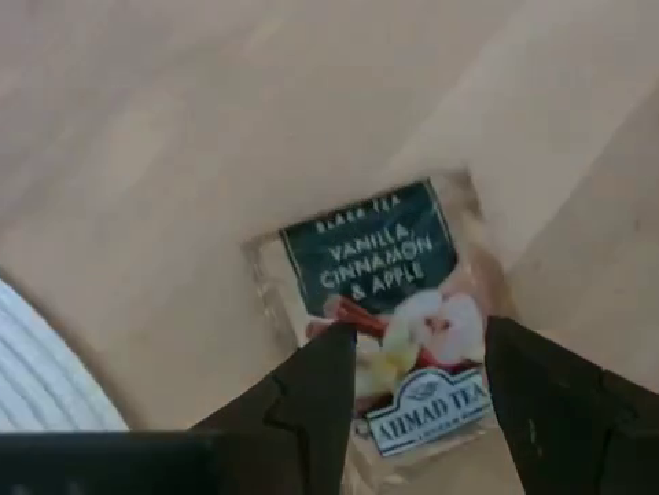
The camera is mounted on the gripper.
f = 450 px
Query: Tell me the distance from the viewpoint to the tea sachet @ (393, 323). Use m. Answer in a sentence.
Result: From the look of it, the tea sachet @ (393, 323) is 0.114 metres from the camera.
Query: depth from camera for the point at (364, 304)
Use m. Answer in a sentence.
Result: Relative to the camera, the point at (364, 304) sits at a depth of 0.115 metres.
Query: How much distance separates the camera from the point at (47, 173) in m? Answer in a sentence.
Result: Relative to the camera, the point at (47, 173) sits at a depth of 0.123 metres.
